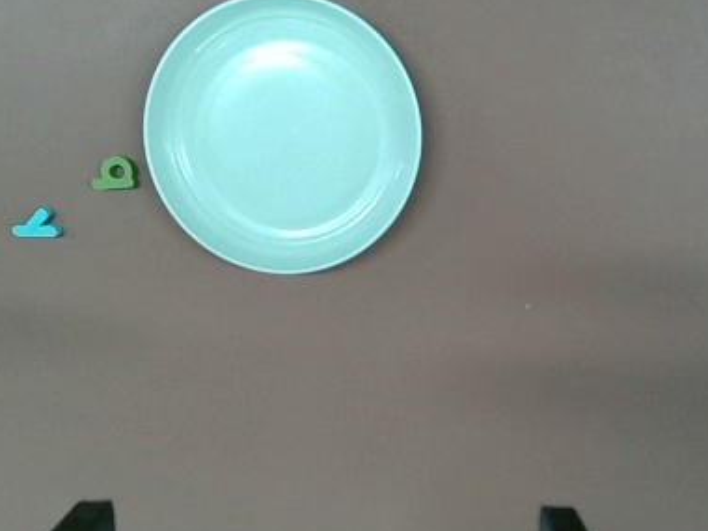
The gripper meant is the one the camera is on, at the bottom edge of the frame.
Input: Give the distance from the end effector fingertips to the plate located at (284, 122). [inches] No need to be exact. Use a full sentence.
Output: The distance from the fingertips to the plate located at (284, 122) is 16 in.
